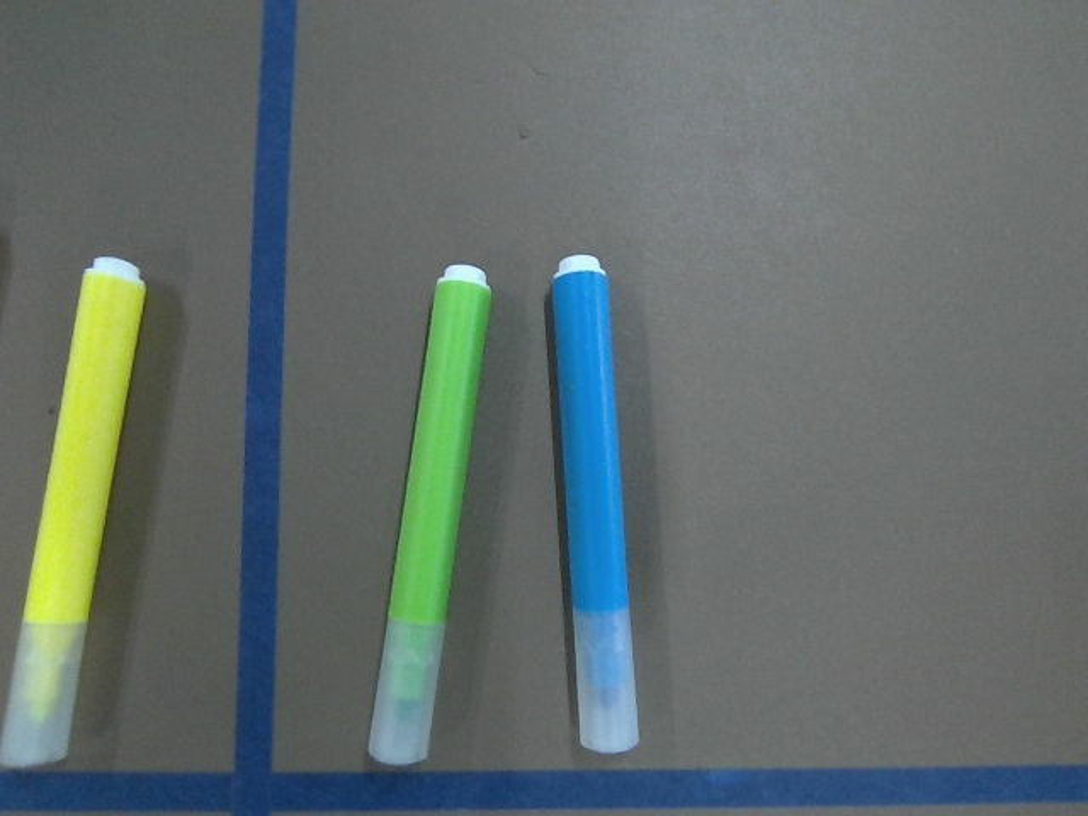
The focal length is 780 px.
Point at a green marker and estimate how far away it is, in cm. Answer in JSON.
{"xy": [444, 415], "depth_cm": 20.7}
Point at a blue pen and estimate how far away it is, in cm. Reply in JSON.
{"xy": [580, 288], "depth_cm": 21.2}
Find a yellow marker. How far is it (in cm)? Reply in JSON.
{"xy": [111, 296], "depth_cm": 21.0}
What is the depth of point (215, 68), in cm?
23.1
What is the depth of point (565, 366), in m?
0.211
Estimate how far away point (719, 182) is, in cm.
23.1
